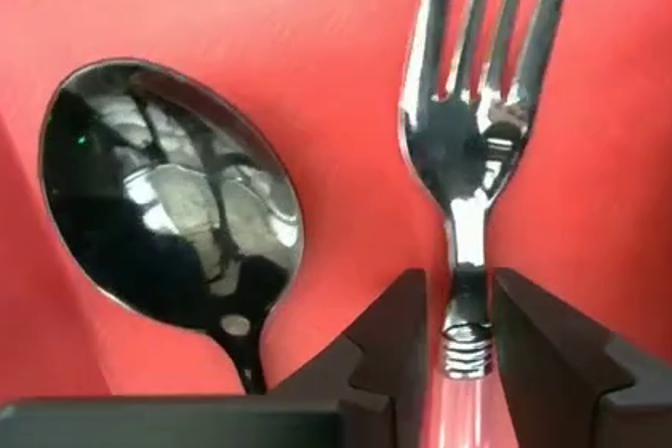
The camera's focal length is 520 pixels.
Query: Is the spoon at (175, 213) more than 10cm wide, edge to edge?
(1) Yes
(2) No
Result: 2
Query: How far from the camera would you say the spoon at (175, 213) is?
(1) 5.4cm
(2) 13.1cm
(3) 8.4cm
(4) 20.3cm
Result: 3
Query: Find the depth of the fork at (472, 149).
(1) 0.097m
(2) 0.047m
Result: 1
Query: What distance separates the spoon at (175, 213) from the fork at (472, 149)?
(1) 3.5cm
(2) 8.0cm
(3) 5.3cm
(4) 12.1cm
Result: 3
